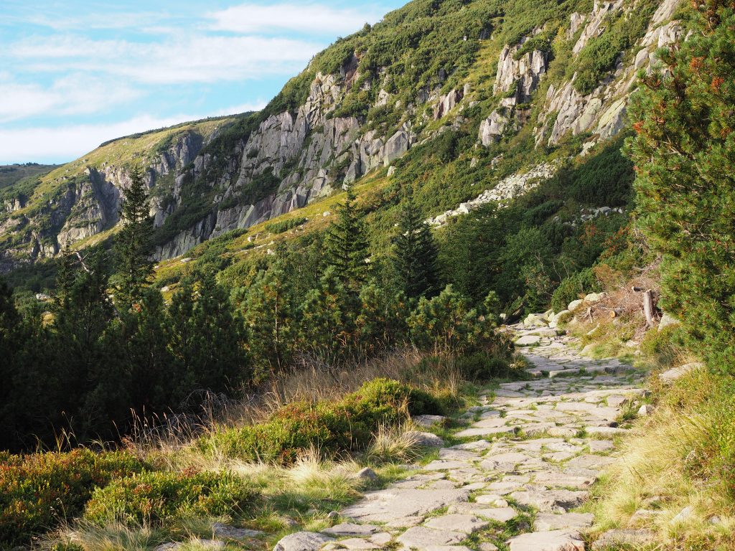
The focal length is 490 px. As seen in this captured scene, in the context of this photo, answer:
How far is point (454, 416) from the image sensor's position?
22.3 ft

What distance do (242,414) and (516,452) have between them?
3.67 metres

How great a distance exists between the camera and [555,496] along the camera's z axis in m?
3.63

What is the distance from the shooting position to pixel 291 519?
144 inches

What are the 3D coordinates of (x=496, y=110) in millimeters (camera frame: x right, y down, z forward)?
(18535, -23801, 70688)

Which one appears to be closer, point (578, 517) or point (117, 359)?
point (578, 517)

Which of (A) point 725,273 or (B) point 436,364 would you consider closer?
(A) point 725,273

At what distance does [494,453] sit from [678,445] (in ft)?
6.43

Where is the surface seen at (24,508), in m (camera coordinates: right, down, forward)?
(-2.43, 1.65, 3.48)

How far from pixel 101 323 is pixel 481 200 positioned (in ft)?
157

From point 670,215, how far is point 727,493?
293cm

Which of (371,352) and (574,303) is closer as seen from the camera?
(371,352)

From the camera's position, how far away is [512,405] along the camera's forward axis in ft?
23.2

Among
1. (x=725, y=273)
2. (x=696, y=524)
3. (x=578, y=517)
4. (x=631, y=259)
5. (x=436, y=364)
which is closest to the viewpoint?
(x=696, y=524)

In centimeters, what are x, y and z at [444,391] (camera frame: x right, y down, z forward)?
(118, 177, 752)

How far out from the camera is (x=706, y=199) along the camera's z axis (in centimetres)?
456

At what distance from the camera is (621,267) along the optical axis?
15164 mm

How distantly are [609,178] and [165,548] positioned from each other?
115 feet

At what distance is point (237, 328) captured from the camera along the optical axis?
30.7 feet

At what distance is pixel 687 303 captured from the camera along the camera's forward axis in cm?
493

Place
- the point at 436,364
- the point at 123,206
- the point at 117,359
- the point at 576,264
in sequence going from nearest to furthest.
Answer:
the point at 117,359
the point at 436,364
the point at 576,264
the point at 123,206

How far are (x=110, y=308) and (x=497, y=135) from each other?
2619 inches

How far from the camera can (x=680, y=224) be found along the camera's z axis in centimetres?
476
